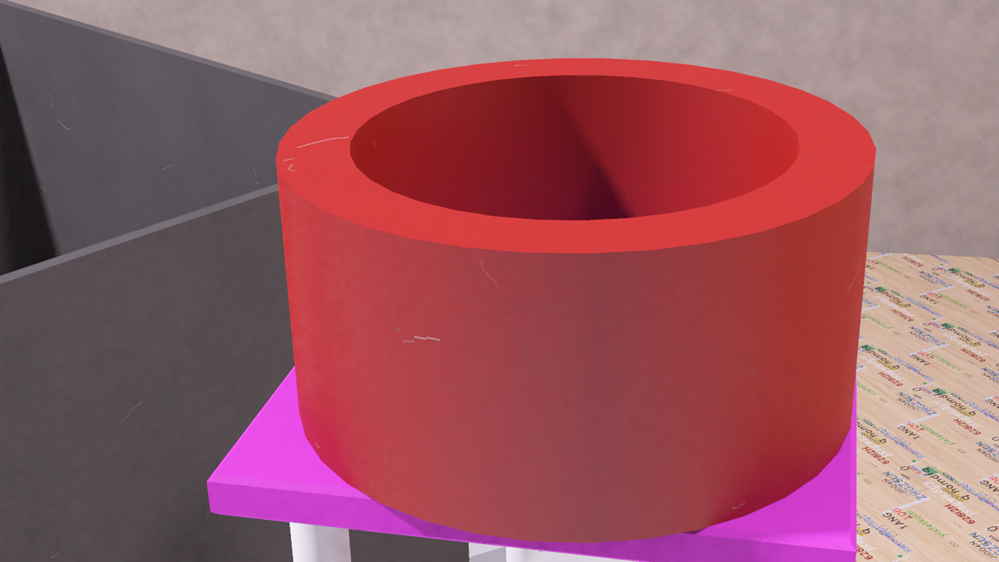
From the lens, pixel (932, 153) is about 9.5 feet away.
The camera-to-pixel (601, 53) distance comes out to 9.6 feet.
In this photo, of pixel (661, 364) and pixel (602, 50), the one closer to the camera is pixel (661, 364).
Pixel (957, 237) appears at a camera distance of 9.7 feet.
